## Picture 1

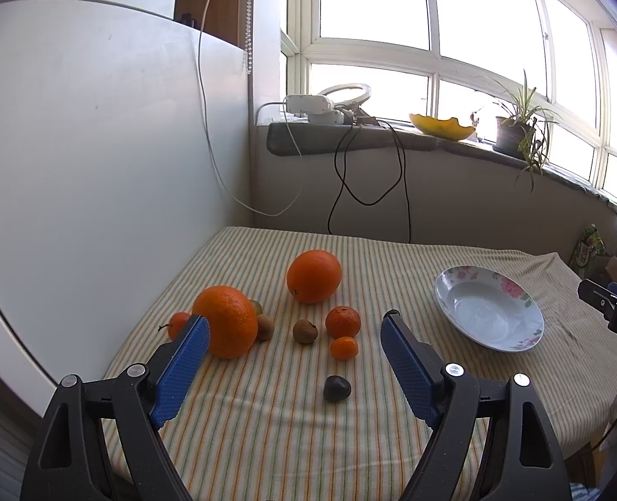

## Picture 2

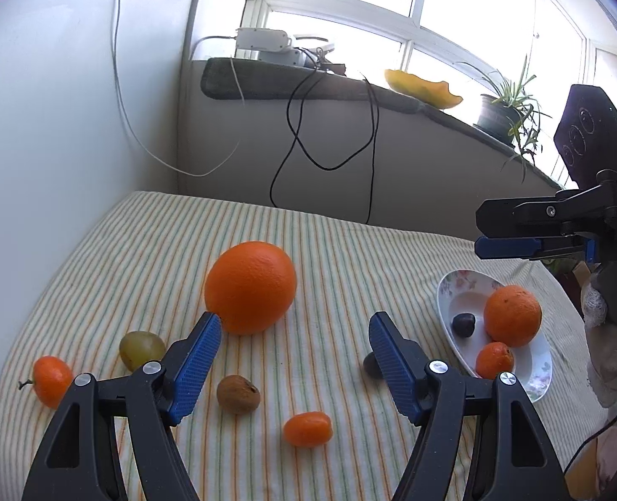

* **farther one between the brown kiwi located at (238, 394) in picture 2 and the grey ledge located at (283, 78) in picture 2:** The grey ledge
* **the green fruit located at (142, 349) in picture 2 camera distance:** 5.2 inches
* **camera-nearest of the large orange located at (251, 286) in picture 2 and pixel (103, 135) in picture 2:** The large orange located at (251, 286) in picture 2
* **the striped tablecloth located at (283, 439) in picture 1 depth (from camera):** 6.8 inches
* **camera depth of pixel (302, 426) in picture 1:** 7.3 inches
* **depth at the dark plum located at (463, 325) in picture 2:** 8.3 inches
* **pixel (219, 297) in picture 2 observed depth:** 6.3 inches
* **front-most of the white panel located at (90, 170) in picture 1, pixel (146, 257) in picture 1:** The white panel located at (90, 170) in picture 1
